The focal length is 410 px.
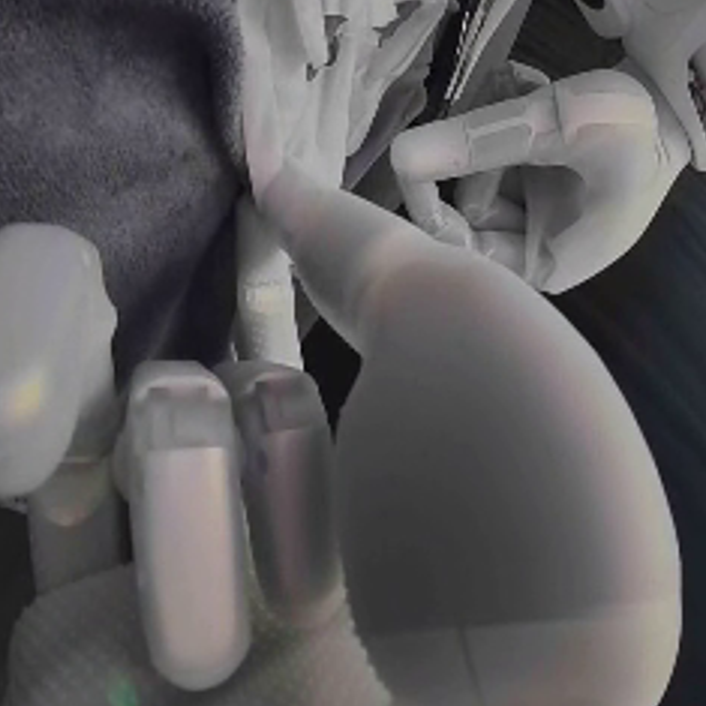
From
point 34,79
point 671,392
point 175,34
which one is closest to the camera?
point 34,79

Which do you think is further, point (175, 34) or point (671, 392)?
point (671, 392)

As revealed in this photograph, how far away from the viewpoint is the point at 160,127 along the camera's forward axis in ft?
0.282

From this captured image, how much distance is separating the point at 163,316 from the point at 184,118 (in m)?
0.055

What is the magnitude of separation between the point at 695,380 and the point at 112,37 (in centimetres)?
144.4

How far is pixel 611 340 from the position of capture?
965 millimetres

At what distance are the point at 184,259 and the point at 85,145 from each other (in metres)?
0.052

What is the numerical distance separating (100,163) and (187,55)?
29 mm

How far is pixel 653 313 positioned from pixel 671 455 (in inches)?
13.16

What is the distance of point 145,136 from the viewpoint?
83 millimetres

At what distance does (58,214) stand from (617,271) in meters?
1.269

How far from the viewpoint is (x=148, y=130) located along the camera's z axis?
0.272ft

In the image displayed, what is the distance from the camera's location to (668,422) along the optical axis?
3.077 feet

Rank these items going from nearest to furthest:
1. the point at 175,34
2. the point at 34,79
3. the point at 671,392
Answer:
1. the point at 34,79
2. the point at 175,34
3. the point at 671,392

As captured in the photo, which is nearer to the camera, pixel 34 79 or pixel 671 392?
pixel 34 79

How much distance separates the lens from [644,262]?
105.2 centimetres

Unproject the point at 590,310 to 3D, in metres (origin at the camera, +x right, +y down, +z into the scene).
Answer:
(0.634, -0.083, 0.973)

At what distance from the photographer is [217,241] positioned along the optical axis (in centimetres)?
13.1

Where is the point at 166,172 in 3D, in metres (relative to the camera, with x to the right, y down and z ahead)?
(-0.049, -0.038, 0.096)

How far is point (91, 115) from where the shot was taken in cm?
6.7

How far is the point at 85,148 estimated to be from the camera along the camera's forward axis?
7.1 cm

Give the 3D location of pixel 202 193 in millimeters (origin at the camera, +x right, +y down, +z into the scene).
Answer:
(-45, -38, 112)
